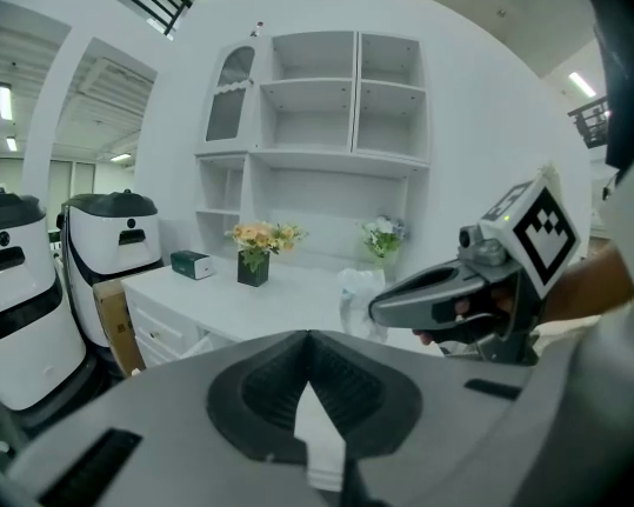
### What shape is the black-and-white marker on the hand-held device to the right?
Square, tilted like a diamond

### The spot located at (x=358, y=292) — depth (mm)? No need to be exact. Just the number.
174

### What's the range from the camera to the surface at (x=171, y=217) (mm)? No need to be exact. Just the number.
1049

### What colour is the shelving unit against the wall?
White

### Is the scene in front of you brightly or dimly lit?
Brightly

